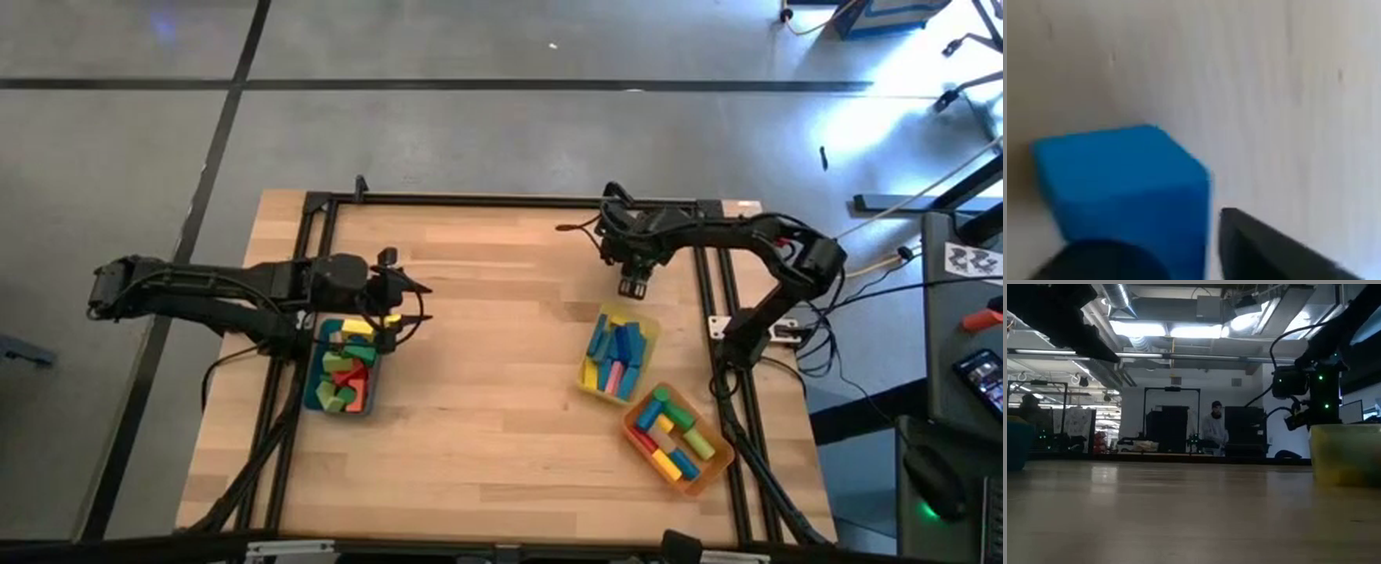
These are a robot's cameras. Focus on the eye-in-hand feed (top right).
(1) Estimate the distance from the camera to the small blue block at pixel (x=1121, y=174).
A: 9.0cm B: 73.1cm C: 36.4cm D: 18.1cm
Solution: A: 9.0cm
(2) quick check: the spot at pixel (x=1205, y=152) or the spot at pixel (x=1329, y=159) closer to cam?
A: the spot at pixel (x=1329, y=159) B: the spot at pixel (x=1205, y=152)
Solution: B: the spot at pixel (x=1205, y=152)
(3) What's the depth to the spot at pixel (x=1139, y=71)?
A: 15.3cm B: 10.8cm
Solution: B: 10.8cm
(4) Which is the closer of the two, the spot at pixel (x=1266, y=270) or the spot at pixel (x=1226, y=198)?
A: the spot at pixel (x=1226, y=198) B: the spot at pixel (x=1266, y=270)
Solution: B: the spot at pixel (x=1266, y=270)
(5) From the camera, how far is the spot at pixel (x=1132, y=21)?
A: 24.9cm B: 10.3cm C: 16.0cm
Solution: B: 10.3cm
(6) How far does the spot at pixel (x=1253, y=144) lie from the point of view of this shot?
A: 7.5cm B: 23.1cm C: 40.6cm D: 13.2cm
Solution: D: 13.2cm
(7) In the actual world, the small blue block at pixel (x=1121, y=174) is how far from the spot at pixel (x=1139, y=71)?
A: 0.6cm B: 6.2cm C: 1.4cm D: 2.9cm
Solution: D: 2.9cm
